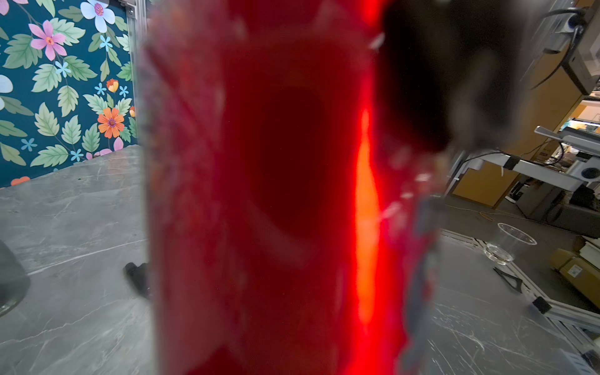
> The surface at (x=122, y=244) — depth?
15.5 in
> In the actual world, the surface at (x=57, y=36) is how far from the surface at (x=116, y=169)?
11.7 in
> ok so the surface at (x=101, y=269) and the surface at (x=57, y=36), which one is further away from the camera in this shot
the surface at (x=57, y=36)
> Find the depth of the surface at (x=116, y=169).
23.3 in
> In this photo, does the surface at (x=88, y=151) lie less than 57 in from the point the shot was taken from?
yes
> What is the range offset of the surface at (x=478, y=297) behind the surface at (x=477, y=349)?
4.7 in
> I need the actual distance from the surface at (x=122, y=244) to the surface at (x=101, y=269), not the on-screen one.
2.2 in
